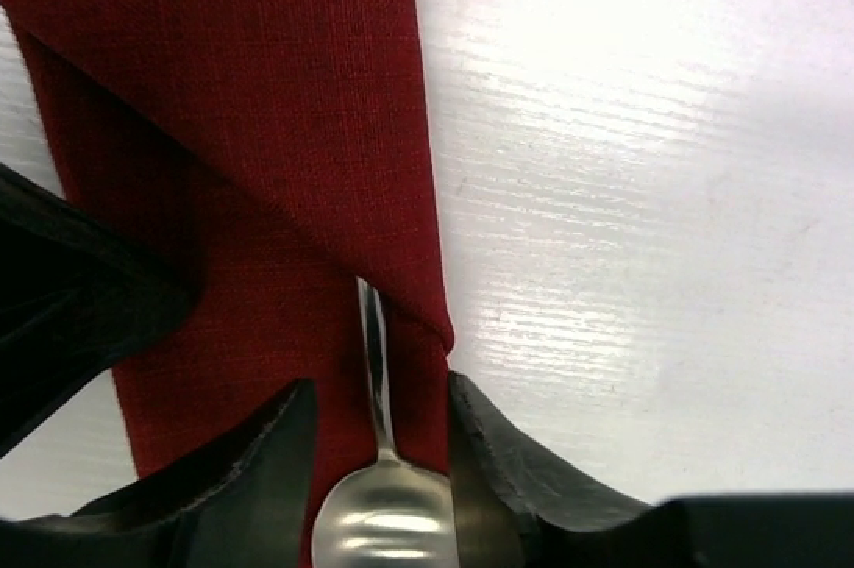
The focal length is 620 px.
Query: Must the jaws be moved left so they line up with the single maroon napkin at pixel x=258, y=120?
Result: Yep.
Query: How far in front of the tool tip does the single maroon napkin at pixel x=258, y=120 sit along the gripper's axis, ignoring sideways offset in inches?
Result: 1.4
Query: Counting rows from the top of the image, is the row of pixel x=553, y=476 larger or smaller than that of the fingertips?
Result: Larger.
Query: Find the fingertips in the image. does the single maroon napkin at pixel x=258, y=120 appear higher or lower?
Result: Higher.
